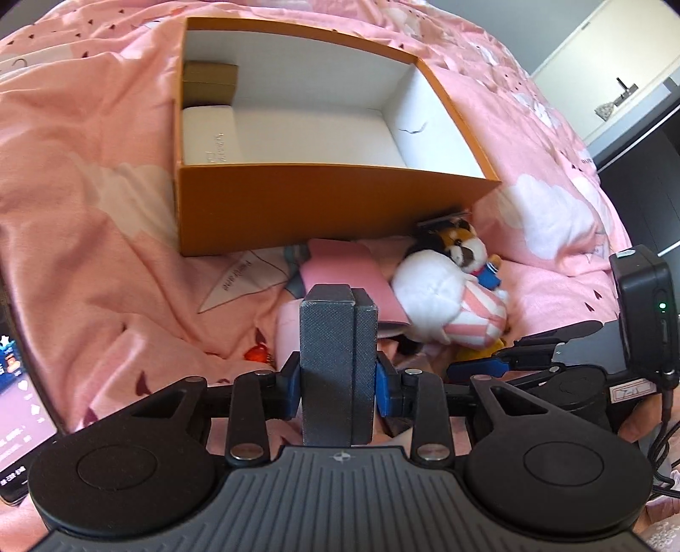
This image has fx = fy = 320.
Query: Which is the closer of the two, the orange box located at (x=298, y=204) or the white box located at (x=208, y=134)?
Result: The orange box
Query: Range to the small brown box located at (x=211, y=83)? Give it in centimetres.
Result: Around 25.2 cm
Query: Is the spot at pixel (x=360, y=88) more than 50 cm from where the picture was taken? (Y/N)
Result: N
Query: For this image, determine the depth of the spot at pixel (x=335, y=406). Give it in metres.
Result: Around 0.127 m
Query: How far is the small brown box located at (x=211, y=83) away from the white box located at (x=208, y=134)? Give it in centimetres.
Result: Around 5.7 cm
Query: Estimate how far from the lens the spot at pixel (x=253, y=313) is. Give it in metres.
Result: Around 0.264 m
